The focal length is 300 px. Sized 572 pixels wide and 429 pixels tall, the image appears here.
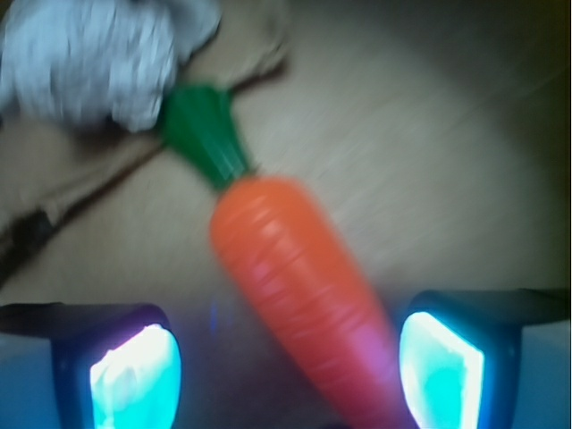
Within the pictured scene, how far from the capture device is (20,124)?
0.323ft

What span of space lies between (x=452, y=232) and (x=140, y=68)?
9.5 cm

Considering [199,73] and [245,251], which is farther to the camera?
[199,73]

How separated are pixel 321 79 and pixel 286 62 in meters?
0.013

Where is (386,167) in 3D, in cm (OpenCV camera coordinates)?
(3.5, -1.6, 8.9)

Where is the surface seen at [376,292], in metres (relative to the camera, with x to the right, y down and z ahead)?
(0.031, 0.022, 0.086)

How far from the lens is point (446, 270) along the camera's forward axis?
8.4 cm

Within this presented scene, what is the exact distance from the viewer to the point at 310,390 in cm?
8.6

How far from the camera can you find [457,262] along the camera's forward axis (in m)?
0.084

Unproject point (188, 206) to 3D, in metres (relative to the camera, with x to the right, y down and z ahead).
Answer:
(-0.027, -0.004, 0.094)

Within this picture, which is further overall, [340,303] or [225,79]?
[225,79]

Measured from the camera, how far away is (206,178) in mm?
85

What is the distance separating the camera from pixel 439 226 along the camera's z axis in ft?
0.281

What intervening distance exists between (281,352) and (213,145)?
64 millimetres

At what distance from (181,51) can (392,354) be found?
4.06 inches

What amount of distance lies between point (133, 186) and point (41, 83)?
1.61 inches

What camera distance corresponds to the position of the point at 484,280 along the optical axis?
0.270 ft

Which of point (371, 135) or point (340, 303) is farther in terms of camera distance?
point (371, 135)

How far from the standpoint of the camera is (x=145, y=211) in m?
0.094

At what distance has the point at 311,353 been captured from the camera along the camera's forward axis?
0.224 feet

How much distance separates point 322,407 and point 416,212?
0.065 meters
